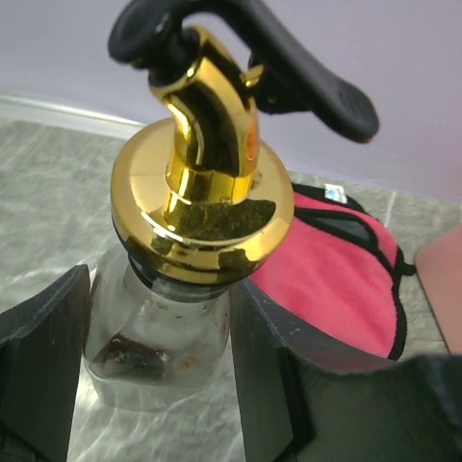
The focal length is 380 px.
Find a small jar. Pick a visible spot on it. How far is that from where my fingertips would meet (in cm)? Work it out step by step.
Where the fingertips would meet: pixel (162, 278), depth ~ 14.9 cm
Small jar: pixel (158, 329), depth ~ 12.0 cm
Ahead = object depth - fingertip depth = 12.0 - 14.9 = -2.9 cm
Right of the fingertips ~ 0.0 cm
Down from the fingertips ~ 1.3 cm
Total distance = sqrt(ahead**2 + right**2 + down**2) = sqrt((-2.9)**2 + 0.0**2 + 1.3**2) = 3.2 cm
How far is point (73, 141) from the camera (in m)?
0.394
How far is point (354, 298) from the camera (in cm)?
33.4
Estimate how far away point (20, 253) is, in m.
0.336
